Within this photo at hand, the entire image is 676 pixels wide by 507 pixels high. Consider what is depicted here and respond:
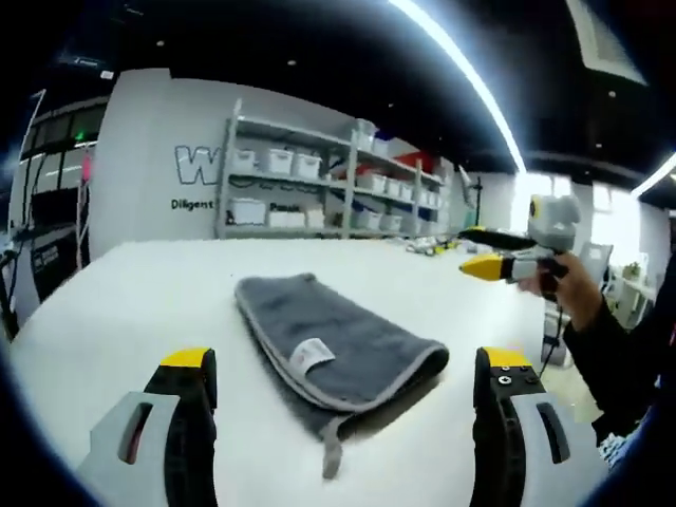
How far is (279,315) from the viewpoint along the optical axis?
0.295m

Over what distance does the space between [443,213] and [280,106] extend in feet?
13.861

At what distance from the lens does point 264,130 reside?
2.202 m

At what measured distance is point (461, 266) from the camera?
222 millimetres

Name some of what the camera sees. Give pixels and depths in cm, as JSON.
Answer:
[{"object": "label", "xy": [310, 354], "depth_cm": 20.2}]

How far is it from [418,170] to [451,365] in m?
3.925

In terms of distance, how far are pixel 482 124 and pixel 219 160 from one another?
4.381 meters

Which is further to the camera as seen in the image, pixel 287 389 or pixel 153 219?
pixel 153 219

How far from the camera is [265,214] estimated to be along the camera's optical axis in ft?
8.333

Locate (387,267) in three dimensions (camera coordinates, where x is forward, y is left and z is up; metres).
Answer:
(0.796, -0.162, -0.054)

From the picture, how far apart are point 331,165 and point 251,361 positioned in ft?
10.912

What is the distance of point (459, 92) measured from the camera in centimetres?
239.4

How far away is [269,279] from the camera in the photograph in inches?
16.83

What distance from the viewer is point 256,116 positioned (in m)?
2.429

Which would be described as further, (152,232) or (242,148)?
(242,148)

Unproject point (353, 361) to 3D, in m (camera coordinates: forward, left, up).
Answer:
(0.211, -0.011, -0.112)

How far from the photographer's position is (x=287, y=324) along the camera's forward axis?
274 mm

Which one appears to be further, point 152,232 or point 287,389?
point 152,232
